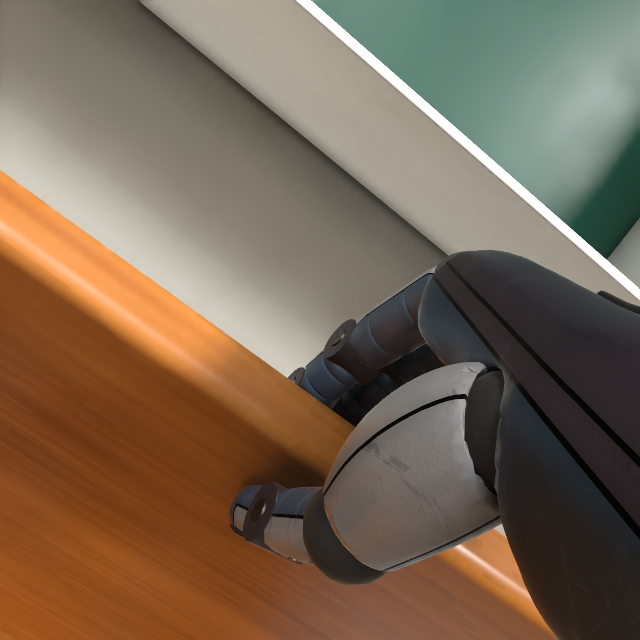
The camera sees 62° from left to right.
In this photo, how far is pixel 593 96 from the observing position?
0.447 metres

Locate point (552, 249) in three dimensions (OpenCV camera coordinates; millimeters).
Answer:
(120, -36, 276)

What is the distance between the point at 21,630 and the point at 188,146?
1.227 feet

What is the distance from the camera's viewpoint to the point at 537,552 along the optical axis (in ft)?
0.202

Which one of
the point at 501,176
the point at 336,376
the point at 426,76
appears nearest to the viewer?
the point at 336,376

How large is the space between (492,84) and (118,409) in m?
0.415

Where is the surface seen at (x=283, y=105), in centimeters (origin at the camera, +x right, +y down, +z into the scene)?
(-2.6, -15.3, 38.1)

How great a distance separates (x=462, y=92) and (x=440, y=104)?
0.068ft

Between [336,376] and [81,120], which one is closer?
[336,376]

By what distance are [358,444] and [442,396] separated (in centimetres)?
1.7

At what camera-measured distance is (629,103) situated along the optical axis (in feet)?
1.480

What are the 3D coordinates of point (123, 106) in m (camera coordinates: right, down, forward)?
(-0.149, -0.162, 0.405)

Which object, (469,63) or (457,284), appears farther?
(469,63)

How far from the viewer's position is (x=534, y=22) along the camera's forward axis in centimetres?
43.4

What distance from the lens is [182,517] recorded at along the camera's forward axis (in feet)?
0.557

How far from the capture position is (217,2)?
0.944ft

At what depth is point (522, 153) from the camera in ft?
1.465

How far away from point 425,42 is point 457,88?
0.144 ft

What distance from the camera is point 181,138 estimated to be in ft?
1.352

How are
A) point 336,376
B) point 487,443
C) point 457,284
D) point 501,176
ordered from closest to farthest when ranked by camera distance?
point 487,443 → point 457,284 → point 336,376 → point 501,176

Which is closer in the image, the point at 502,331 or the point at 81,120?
the point at 502,331

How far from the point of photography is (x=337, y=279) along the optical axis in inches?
17.29

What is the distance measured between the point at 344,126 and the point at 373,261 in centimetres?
13.6
